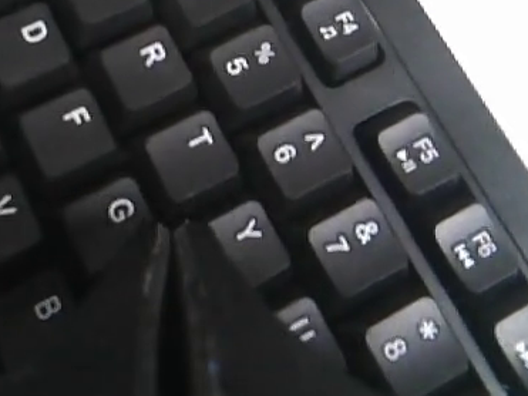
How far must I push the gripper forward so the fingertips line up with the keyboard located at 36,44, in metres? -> It's 0.029 m.
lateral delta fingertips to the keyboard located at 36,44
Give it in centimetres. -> It's 2.5 cm left.
